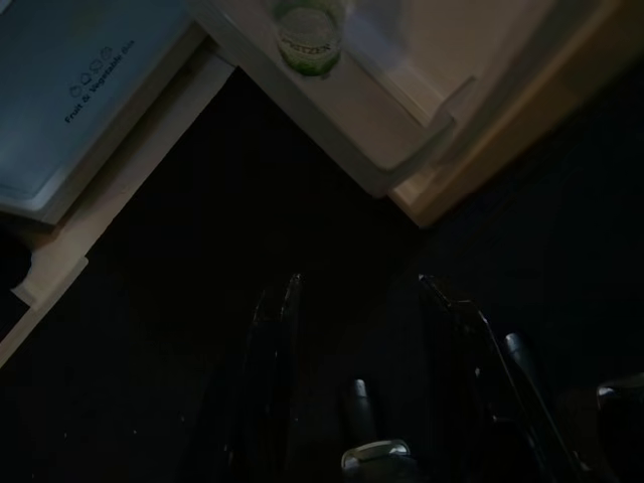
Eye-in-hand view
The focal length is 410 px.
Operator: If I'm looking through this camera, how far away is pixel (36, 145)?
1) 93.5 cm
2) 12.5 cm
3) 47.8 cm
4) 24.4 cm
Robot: 3
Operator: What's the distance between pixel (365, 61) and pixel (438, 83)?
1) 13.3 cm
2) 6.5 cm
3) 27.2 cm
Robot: 2
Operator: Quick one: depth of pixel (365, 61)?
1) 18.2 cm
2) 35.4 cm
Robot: 2
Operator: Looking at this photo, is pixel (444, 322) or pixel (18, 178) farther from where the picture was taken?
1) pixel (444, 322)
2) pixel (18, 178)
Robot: 2
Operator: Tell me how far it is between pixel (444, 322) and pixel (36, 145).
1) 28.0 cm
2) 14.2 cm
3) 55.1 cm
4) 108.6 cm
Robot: 3
